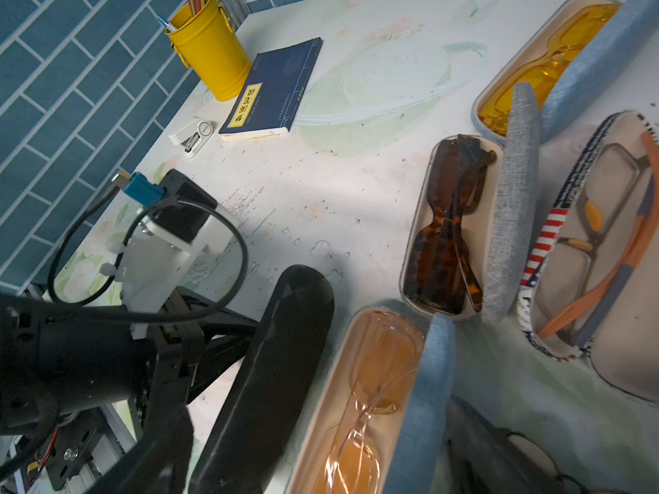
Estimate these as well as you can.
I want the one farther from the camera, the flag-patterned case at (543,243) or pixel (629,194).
pixel (629,194)
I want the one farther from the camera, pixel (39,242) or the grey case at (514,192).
pixel (39,242)
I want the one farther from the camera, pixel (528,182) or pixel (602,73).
pixel (602,73)
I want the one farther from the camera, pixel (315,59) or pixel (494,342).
pixel (315,59)
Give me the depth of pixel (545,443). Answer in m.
0.168
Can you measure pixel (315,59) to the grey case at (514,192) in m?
0.416
